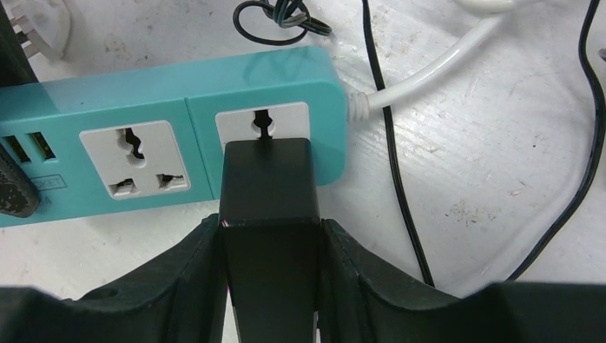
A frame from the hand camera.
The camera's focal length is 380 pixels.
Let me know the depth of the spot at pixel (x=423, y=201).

Roughly 172 millimetres.

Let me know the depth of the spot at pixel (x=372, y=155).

Roughly 178 millimetres.

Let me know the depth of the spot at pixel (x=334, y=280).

Roughly 99 millimetres.

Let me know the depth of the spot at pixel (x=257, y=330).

Roughly 135 millimetres.

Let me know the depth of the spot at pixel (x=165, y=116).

Roughly 130 millimetres.

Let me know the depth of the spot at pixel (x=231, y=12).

Roughly 196 millimetres.

